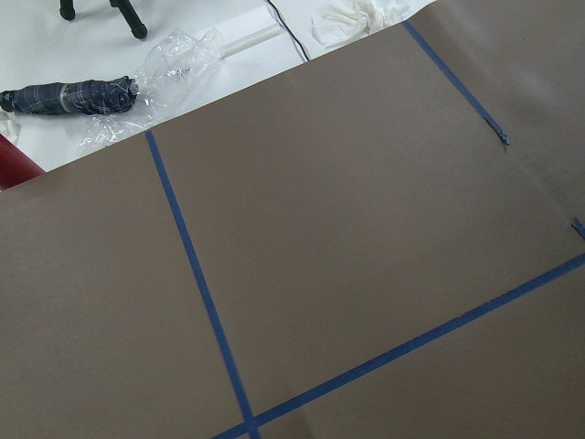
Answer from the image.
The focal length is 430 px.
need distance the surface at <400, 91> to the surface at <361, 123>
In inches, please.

About 2.8 inches, straight-line.

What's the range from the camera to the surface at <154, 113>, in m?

Maybe 0.704 metres.

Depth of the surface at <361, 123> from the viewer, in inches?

Maybe 21.6 inches.

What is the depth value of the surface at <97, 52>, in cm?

Maybe 80.8 centimetres.

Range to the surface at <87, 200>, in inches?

The camera is 21.4 inches from the surface at <87, 200>.

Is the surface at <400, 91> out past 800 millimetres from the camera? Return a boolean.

False

